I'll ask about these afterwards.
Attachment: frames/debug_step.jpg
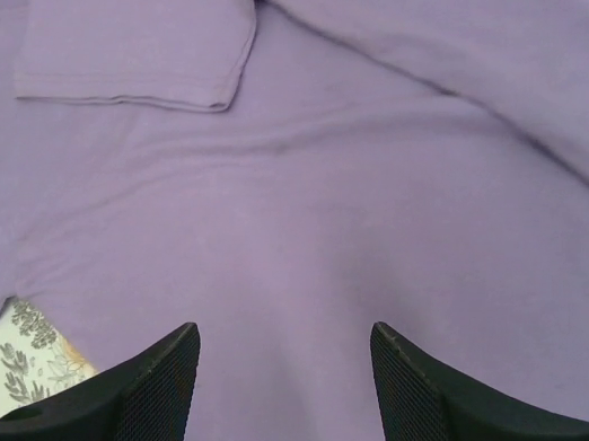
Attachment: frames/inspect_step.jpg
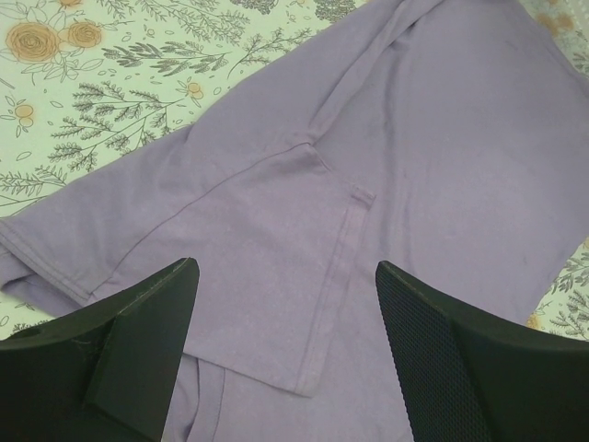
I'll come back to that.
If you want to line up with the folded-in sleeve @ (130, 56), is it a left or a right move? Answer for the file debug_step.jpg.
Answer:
left
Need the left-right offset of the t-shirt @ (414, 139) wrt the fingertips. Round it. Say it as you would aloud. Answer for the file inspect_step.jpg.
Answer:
fourteen centimetres right
